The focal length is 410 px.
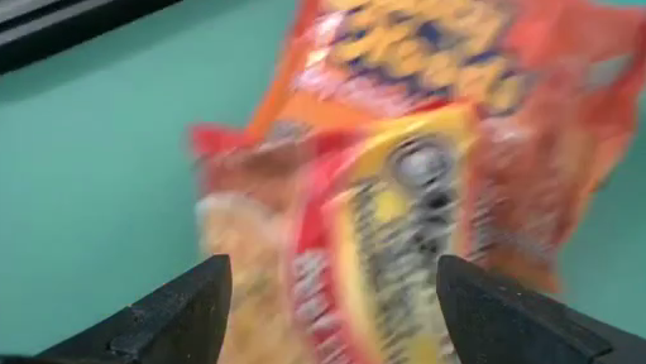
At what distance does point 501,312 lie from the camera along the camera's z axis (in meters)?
0.08

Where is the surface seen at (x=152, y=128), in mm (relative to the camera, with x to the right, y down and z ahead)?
(-87, -27, 204)

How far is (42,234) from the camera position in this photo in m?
0.19

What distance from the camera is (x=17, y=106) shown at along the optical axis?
0.682 ft

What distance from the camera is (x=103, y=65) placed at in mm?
216

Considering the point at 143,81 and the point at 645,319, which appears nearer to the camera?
the point at 645,319

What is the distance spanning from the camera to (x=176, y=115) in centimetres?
20.7

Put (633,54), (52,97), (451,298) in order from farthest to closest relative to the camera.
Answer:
(52,97)
(633,54)
(451,298)

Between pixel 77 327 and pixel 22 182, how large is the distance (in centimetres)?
8.0

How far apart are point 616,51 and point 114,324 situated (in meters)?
0.20

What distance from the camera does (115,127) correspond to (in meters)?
0.20

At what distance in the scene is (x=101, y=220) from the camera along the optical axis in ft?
0.62

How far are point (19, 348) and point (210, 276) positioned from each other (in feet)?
0.49

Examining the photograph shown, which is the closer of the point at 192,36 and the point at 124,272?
the point at 124,272

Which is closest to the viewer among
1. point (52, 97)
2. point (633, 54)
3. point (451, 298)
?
point (451, 298)

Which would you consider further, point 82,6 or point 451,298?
point 82,6

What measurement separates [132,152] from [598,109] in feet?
0.68

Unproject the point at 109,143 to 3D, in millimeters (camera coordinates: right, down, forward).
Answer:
(-108, -20, 201)

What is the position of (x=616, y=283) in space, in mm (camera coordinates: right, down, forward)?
(127, 44, 183)

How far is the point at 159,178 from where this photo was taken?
19.6 cm

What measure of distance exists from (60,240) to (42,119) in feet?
0.22

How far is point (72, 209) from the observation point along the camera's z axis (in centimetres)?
19.1

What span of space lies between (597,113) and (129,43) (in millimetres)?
226
